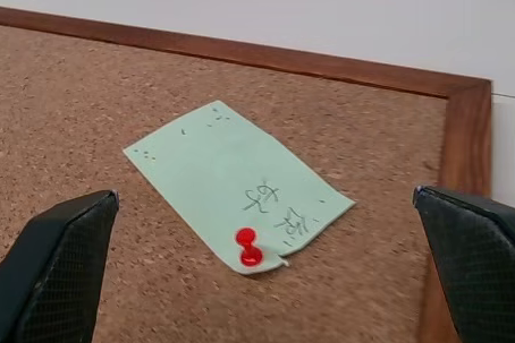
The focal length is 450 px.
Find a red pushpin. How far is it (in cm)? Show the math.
Pixel: (250, 247)
Endpoints: (242, 229), (254, 266)
Apparent size = √((254 - 242)² + (266 - 229)²) = 39 px
Actual size ≈ 1.4 cm
Distance from the camera = focal length · actual size / apparent size = 450 · 1.4 / 39 = 16.2 cm
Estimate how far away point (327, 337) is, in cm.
12.9
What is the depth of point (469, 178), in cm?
16.2
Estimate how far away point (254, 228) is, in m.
0.16
